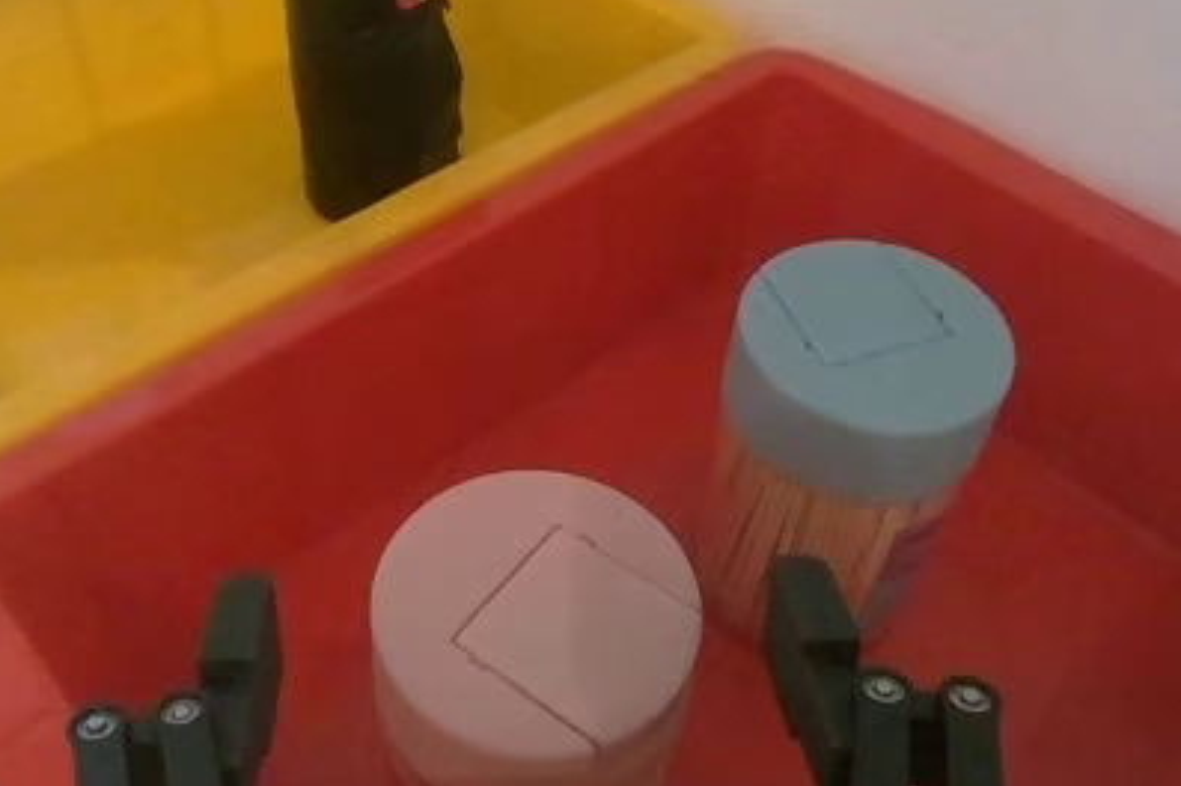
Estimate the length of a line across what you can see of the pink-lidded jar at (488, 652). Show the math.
Physical span: about 4.7 cm
Endpoints: (373, 652), (697, 652)
Span in the image = 697 - 373 = 324 px
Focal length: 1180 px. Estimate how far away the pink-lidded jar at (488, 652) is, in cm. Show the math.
Depth = focal length * physical span / span in the image = 1180 * 4.7 / 324 = 17.1 cm
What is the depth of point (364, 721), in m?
0.245
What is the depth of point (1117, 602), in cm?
26.5
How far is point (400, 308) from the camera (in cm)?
24.9
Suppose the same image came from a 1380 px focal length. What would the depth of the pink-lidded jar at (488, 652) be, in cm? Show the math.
Depth = focal length * physical span / span in the image = 1380 * 4.7 / 324 = 20.0 cm
